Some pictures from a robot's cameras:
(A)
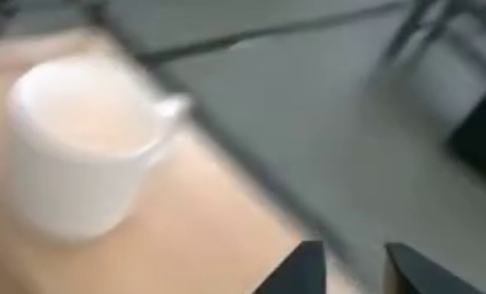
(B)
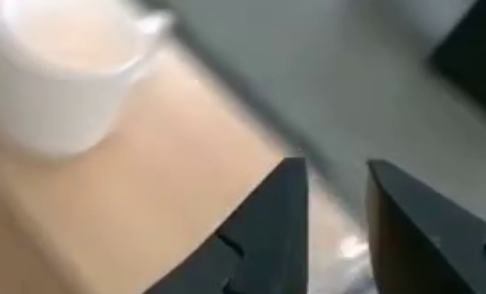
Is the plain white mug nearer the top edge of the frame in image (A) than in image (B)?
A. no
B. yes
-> A
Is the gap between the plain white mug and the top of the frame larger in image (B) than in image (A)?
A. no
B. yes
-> A
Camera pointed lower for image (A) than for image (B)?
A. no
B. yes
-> A
